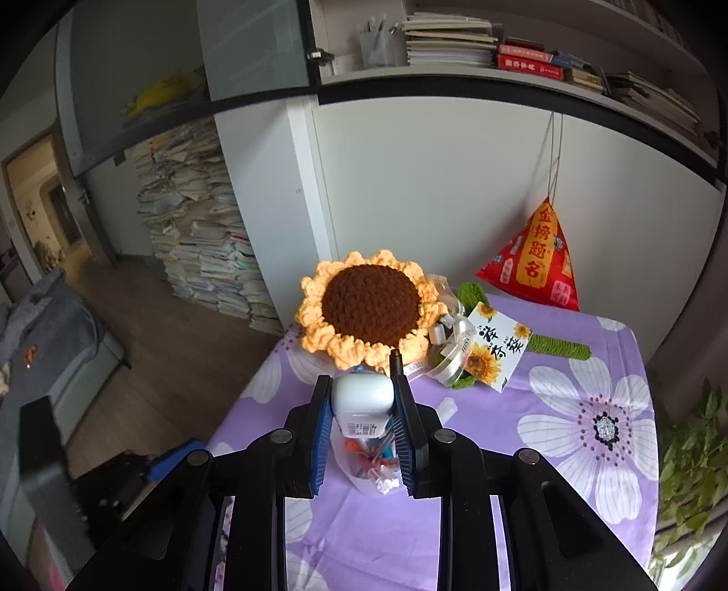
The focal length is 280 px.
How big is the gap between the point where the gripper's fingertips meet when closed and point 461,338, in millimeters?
207

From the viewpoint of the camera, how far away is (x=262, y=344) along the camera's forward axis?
112.0 centimetres

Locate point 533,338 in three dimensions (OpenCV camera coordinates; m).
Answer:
(0.233, 0.038, 0.327)

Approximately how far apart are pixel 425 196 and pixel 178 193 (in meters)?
0.950

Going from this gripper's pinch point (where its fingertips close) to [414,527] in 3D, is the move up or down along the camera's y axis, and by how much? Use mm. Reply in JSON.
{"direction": "down", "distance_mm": 174}

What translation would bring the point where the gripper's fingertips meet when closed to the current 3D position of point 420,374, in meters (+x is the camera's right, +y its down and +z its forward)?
(0.073, 0.043, 0.210)

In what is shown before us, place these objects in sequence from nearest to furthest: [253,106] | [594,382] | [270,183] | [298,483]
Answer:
[298,483] → [594,382] → [253,106] → [270,183]

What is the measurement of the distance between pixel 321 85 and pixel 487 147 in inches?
14.87

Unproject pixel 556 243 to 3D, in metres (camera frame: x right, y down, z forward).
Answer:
(0.352, -0.121, 0.407)

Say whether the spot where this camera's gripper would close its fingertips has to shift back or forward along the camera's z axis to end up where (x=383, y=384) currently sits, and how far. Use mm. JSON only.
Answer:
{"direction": "back", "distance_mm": 20}

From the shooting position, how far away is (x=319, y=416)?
0.296 feet

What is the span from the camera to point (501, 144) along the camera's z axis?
422 millimetres

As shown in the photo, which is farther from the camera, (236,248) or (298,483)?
(236,248)

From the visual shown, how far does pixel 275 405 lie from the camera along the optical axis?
0.331 meters

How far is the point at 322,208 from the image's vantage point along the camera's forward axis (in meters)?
0.672

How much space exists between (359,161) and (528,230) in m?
0.386

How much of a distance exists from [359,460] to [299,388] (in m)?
0.181

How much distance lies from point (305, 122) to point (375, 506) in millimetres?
680

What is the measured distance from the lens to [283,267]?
79.2 cm

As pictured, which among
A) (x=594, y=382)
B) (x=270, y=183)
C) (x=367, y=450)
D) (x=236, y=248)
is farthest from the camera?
(x=236, y=248)

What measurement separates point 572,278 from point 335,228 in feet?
1.870

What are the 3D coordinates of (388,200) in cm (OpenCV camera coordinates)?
(6.2, -25.2, 60.4)

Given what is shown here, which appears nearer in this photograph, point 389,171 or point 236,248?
point 389,171

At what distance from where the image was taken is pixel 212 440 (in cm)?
29.3

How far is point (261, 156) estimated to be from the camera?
555mm

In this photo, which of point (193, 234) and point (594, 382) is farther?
point (193, 234)

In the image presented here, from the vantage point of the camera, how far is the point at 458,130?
17.20 inches
